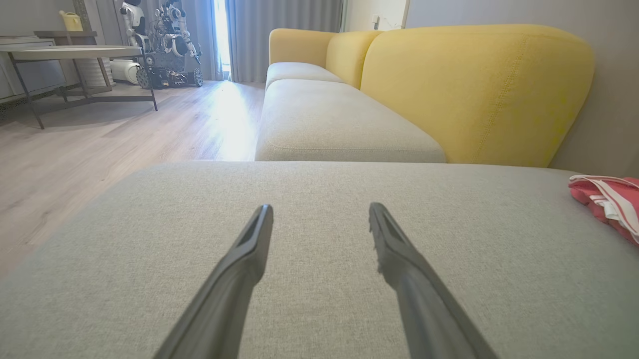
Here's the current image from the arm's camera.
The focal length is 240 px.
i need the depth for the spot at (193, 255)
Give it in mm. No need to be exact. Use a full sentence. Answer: From the look of it, the spot at (193, 255) is 254 millimetres from the camera.
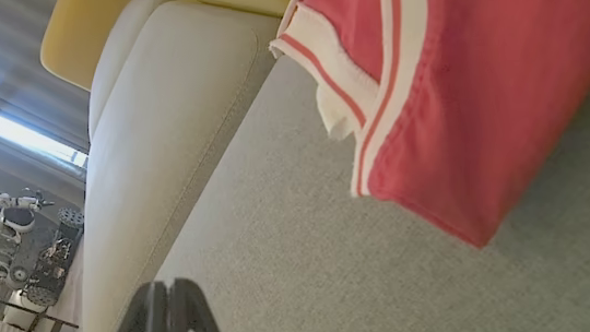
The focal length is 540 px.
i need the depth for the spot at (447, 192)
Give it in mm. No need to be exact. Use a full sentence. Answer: From the look of it, the spot at (447, 192) is 177 millimetres from the camera.
